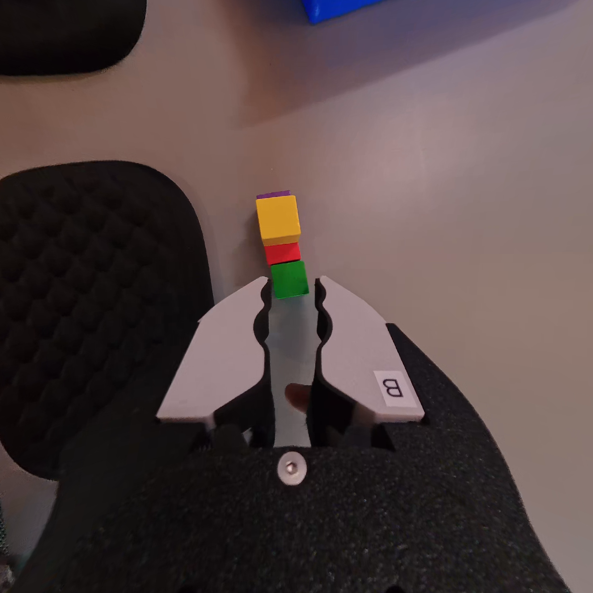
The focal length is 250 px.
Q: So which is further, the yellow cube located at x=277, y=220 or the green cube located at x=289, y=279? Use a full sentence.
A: Of the yellow cube located at x=277, y=220 and the green cube located at x=289, y=279, the camera is farther from the green cube.
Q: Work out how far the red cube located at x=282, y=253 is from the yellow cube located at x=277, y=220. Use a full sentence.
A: From the red cube located at x=282, y=253 to the yellow cube located at x=277, y=220 it is 2.1 centimetres.
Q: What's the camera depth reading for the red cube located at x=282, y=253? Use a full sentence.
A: From the look of it, the red cube located at x=282, y=253 is 14.2 centimetres from the camera.
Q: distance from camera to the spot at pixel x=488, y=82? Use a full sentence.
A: The distance from the camera to the spot at pixel x=488, y=82 is 17.2 centimetres.
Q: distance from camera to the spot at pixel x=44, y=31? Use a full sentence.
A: The spot at pixel x=44, y=31 sits 14.0 centimetres from the camera.
